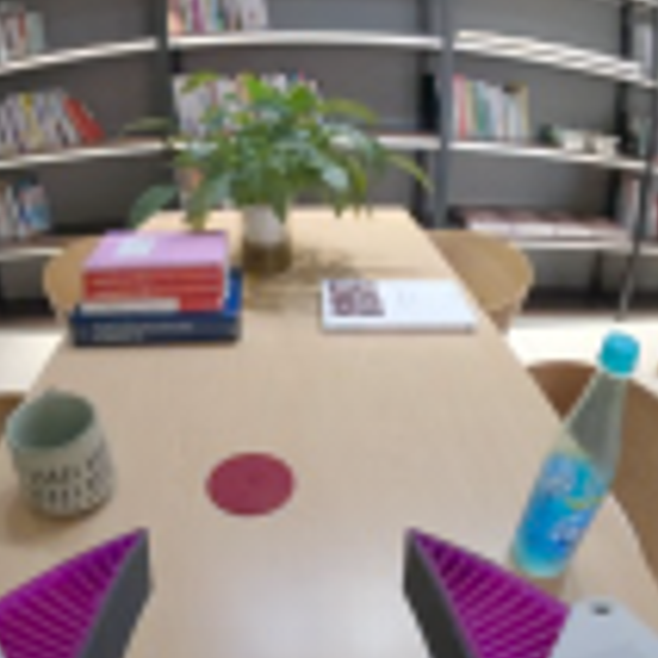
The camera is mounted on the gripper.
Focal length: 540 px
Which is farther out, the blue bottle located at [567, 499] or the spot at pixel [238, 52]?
The spot at pixel [238, 52]

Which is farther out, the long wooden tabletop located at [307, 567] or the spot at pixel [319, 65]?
The spot at pixel [319, 65]

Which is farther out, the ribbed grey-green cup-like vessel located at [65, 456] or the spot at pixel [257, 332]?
The spot at pixel [257, 332]

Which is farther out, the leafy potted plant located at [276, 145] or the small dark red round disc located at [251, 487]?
The leafy potted plant

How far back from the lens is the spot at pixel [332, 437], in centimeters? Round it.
60 centimeters

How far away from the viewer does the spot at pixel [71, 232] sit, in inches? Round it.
89 inches

